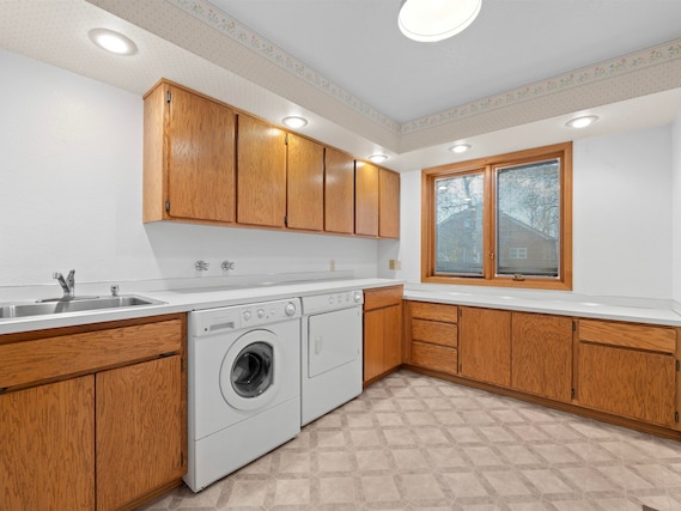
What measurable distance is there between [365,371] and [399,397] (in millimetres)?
344

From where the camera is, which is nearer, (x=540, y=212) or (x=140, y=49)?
(x=140, y=49)

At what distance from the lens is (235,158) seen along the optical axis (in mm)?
2233

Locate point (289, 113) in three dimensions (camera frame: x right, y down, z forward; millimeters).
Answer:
(-379, -1032, 2317)

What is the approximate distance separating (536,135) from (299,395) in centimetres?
279

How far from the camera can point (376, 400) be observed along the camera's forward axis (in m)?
2.71

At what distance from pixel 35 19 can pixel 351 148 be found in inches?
88.5

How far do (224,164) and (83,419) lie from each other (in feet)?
5.23

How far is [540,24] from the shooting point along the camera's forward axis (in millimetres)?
1865

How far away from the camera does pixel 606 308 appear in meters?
2.61

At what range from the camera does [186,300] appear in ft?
5.51

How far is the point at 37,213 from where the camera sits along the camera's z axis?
167 cm

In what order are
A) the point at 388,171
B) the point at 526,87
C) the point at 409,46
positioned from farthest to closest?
the point at 388,171 → the point at 526,87 → the point at 409,46

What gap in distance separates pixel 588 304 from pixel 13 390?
365cm

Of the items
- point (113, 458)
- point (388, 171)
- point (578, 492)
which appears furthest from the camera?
point (388, 171)

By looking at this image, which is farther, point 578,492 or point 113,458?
point 578,492

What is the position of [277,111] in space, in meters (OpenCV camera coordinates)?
(-0.46, -1.03, 2.29)

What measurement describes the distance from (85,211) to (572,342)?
3.42 metres

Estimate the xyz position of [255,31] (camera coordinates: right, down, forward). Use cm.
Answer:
(-51, -133, 189)

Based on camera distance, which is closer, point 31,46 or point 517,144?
point 31,46

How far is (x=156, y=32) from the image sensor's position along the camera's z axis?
148 centimetres

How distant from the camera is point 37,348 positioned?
3.82 ft

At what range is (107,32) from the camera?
146 cm
